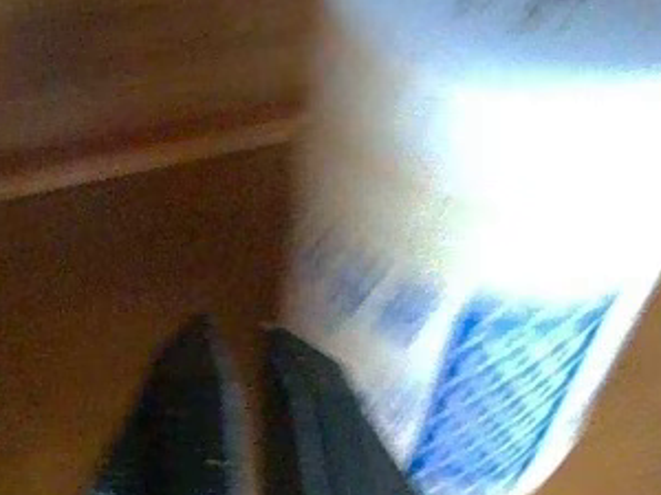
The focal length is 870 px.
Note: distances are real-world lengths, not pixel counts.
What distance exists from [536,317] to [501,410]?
0.069 ft

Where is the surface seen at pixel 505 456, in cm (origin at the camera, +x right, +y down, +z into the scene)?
(2.9, 3.5, 15.2)

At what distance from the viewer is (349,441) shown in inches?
3.37

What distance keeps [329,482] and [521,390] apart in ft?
0.217

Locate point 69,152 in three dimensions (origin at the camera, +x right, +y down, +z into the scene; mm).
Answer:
(-70, -26, 228)

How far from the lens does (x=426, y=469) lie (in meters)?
0.152

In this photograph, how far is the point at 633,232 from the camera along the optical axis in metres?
0.122

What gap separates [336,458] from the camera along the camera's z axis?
8.3 centimetres

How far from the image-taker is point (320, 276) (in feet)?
0.451

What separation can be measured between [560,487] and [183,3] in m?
0.140

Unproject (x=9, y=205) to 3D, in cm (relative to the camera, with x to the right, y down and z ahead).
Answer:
(-8.4, -1.1, 21.9)

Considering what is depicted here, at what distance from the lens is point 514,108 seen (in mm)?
106

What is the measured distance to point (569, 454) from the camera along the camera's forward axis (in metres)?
0.179

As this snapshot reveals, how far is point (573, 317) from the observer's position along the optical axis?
0.427ft

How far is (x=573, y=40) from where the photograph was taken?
0.369 ft
